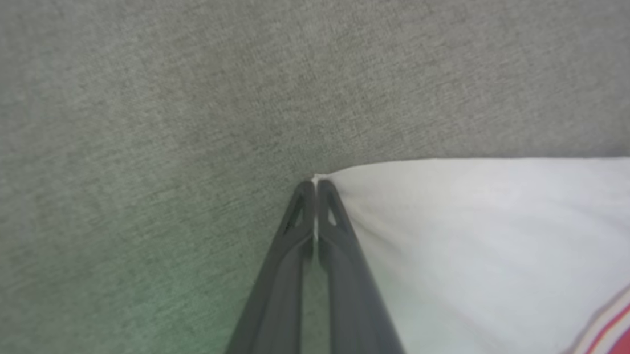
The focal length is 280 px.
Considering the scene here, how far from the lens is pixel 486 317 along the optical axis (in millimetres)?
104

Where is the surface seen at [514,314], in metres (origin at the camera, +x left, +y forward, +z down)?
(-0.079, 0.105, 0.055)

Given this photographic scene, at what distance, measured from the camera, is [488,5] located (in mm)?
99

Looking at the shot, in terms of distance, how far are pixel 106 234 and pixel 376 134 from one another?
9.7cm

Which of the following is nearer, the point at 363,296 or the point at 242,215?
the point at 363,296

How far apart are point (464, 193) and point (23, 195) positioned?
15.1 centimetres

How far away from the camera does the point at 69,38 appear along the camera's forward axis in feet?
0.290

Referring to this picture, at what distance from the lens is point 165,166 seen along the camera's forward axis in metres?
0.093

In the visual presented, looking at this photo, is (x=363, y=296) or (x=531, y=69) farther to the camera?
(x=531, y=69)

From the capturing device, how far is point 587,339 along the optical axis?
10.9 centimetres

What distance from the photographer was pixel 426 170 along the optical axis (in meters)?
0.100

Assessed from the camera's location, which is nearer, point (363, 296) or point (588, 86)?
point (363, 296)

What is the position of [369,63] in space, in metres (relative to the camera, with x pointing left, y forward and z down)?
(-0.019, 0.096, -0.040)

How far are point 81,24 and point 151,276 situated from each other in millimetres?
86

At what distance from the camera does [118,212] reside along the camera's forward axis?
9.3 cm

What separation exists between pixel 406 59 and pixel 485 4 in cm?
3.9

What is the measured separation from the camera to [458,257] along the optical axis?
4.04 inches

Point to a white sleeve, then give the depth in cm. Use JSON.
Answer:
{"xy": [494, 241], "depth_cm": 10.3}
